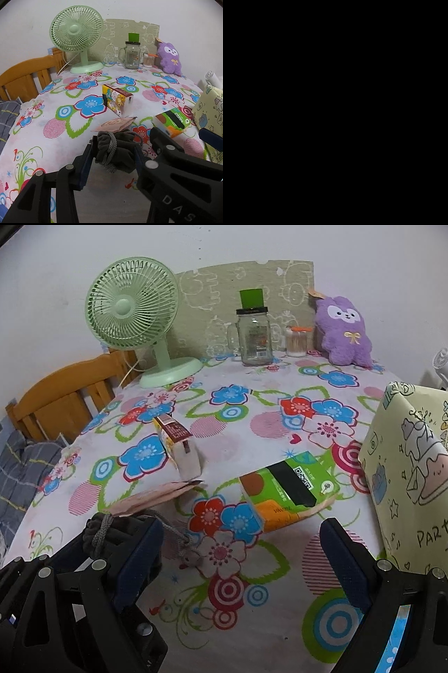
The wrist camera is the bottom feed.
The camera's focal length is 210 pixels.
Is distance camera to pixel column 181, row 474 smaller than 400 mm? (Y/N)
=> Y
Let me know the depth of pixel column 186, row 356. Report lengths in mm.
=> 608
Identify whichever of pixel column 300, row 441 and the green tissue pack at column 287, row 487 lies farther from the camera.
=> pixel column 300, row 441
